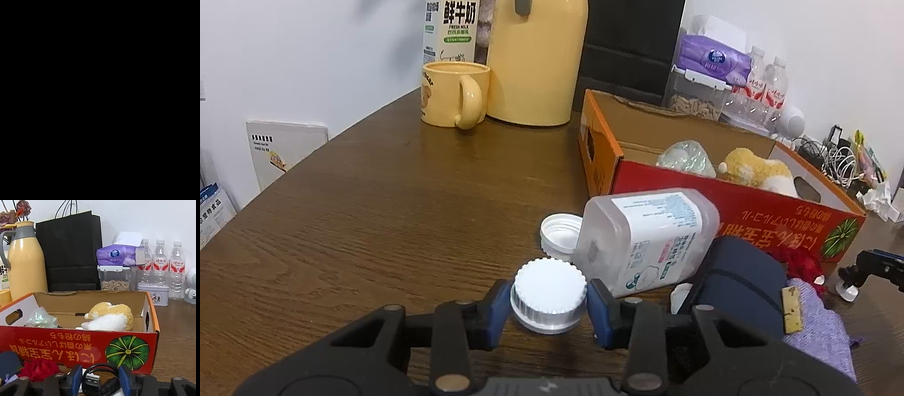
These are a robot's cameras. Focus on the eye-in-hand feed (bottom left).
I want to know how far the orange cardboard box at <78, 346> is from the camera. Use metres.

about 0.220 m

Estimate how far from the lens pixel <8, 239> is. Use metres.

about 0.629 m

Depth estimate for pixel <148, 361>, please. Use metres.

about 0.205 m

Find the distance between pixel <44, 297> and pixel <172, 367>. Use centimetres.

about 38.4 cm

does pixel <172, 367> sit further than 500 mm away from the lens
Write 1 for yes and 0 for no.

0

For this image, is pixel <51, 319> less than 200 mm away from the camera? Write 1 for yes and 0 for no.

0

